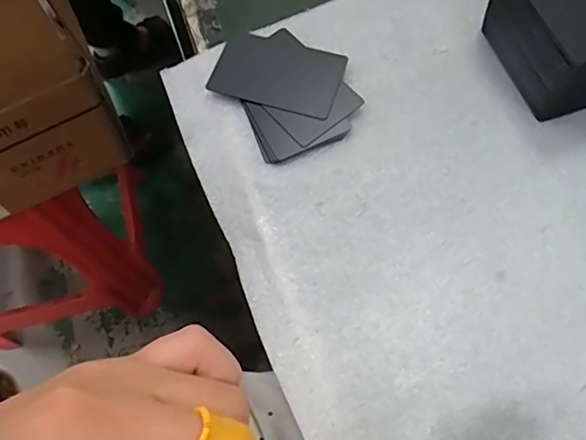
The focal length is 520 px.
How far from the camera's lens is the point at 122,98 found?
1.261 m

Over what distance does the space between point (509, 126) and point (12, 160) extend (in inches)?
21.14

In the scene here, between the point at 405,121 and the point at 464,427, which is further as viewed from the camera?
the point at 405,121

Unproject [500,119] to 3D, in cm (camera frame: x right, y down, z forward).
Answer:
(13.4, -6.5, 33.8)

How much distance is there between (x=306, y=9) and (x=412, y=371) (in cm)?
25.7

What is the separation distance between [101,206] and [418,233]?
97.8 centimetres

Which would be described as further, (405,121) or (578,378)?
(405,121)

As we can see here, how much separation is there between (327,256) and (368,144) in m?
0.078

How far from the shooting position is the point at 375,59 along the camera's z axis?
0.361 m

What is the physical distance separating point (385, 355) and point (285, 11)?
0.811 ft

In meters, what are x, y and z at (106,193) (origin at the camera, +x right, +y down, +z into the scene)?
(-0.409, -0.058, 1.146)

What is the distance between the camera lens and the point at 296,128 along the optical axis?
335 mm

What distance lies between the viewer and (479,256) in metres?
0.304

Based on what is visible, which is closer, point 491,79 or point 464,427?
point 464,427

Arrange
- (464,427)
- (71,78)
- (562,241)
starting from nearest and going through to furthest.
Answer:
(464,427), (562,241), (71,78)

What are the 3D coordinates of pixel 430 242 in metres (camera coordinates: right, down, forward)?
(0.081, 0.013, 0.308)

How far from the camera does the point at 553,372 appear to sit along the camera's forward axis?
27.6 centimetres

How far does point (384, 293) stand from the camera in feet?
0.971

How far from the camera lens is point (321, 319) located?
0.293m

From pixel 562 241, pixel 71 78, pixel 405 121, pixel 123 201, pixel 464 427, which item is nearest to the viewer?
pixel 464 427

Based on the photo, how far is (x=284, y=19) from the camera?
1.219ft

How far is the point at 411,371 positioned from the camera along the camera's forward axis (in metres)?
0.277

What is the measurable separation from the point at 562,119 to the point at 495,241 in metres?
0.099
